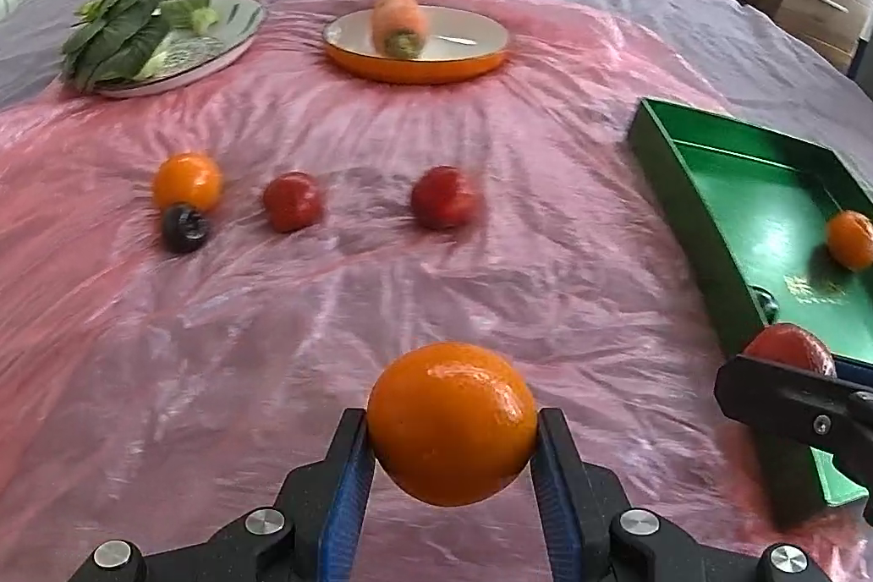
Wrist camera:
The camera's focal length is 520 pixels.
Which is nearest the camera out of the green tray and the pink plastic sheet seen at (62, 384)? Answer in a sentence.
Between the green tray and the pink plastic sheet, the one closer to the camera is the pink plastic sheet.
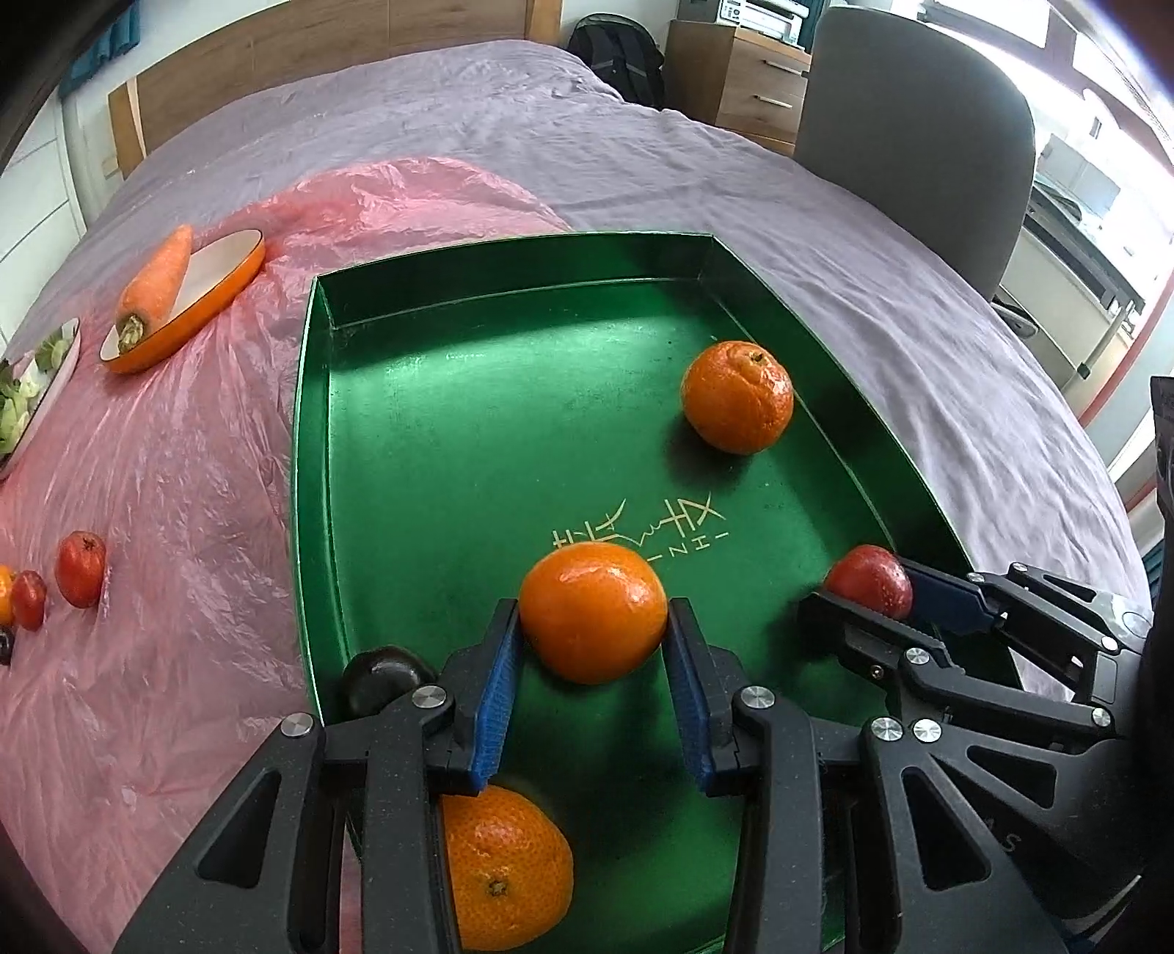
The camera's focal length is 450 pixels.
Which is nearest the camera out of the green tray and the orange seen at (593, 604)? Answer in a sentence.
Between the green tray and the orange seen at (593, 604), the one closer to the camera is the orange.
